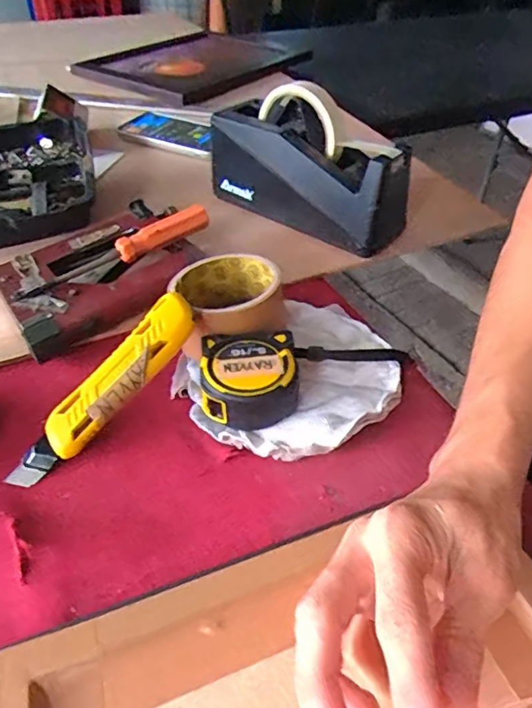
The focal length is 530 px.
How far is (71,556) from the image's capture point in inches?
11.87

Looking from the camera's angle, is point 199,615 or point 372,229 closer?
point 199,615

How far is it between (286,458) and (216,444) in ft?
0.161

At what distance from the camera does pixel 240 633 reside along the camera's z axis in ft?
0.854

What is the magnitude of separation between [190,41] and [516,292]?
0.955m

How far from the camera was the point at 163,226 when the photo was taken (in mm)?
465

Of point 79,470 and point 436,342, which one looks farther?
point 436,342

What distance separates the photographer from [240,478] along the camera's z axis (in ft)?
1.117

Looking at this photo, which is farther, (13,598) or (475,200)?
(475,200)

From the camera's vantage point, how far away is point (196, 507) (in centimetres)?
32.5

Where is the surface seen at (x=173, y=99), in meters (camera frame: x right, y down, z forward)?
(-0.143, -0.393, 0.810)

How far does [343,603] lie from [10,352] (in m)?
0.329

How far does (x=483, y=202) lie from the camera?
1.899 meters

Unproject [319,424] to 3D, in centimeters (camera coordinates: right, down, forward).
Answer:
(3.6, 4.7, 35.4)

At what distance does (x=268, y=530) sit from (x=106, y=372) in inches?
5.76

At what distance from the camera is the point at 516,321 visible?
0.321 m

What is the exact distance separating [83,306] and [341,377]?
0.696 feet

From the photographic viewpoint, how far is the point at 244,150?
1.783 feet

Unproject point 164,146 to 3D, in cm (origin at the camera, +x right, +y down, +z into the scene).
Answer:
(-13.5, -27.7, 70.1)

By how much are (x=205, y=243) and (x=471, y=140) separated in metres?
1.613

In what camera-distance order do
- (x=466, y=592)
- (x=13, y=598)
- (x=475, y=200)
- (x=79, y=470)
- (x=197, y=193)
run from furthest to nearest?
(x=475, y=200), (x=197, y=193), (x=79, y=470), (x=13, y=598), (x=466, y=592)

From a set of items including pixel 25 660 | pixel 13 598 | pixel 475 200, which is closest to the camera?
pixel 25 660

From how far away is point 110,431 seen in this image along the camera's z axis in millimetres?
374
